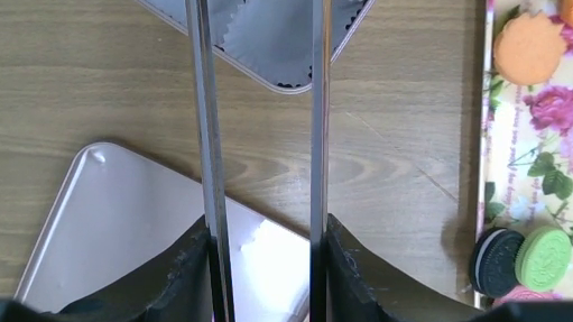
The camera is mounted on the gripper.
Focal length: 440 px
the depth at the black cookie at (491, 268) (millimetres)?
274 mm

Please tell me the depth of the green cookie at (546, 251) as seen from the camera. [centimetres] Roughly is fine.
28 cm

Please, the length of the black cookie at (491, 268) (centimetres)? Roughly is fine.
4 cm

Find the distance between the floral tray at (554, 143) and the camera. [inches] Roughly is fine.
11 in

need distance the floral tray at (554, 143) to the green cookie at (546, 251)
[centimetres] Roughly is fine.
7 cm

